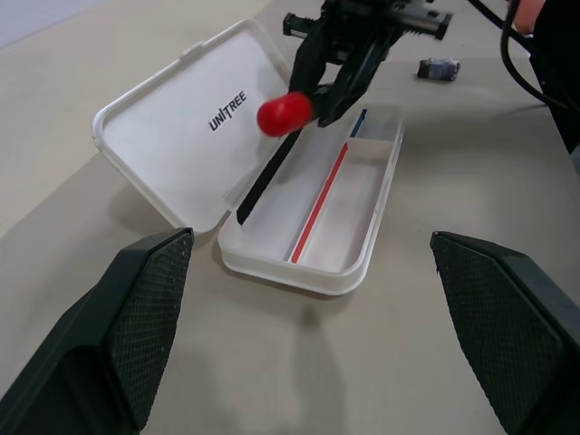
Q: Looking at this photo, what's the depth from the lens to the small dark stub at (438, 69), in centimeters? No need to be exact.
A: approximately 36 centimeters
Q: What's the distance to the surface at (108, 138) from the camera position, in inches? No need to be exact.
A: approximately 7 inches
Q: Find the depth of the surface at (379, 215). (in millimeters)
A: approximately 227 millimeters
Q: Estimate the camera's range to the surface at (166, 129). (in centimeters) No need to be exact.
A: approximately 22 centimeters
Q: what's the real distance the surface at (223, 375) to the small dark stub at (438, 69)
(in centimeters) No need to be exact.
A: approximately 35 centimeters
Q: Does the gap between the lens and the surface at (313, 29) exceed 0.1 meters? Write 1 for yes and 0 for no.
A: 1
